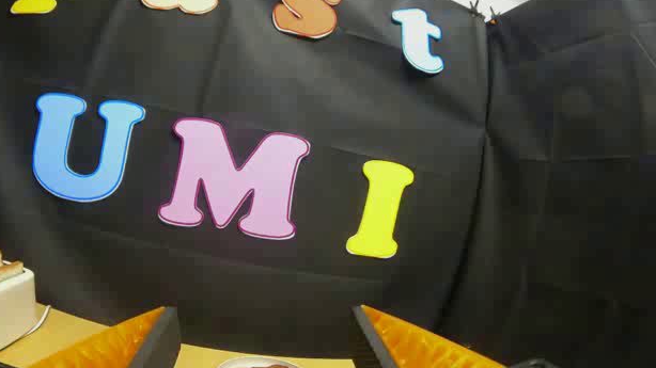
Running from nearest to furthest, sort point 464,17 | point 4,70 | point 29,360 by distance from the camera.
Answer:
point 29,360 < point 4,70 < point 464,17

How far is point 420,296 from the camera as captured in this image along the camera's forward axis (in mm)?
969

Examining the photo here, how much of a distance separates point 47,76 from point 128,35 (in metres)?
0.271

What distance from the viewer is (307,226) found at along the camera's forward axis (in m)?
0.877

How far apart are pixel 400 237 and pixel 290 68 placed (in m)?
0.603

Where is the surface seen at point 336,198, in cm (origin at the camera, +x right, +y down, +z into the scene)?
(2.2, 4.4, 90.0)

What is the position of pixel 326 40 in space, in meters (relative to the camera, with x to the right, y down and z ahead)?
(0.007, -0.467, 0.918)

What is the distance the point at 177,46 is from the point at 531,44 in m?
1.098

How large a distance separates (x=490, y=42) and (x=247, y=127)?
0.946m

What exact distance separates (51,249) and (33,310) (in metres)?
0.240

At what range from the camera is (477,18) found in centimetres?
109.8

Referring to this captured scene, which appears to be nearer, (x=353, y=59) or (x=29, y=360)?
(x=29, y=360)

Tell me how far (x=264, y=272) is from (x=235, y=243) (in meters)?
0.112

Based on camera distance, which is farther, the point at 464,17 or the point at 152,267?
the point at 464,17

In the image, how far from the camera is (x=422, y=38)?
102.1cm

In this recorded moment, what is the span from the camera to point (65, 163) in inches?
27.87

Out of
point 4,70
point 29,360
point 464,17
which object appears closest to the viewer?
point 29,360

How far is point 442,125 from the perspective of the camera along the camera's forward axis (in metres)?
1.004

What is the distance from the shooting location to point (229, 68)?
0.836m

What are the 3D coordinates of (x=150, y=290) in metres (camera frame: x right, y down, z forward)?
(-0.435, 0.317, 0.762)

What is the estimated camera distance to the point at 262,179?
848 millimetres

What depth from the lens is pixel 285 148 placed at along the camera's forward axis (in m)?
0.868

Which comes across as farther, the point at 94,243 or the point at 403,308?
the point at 403,308
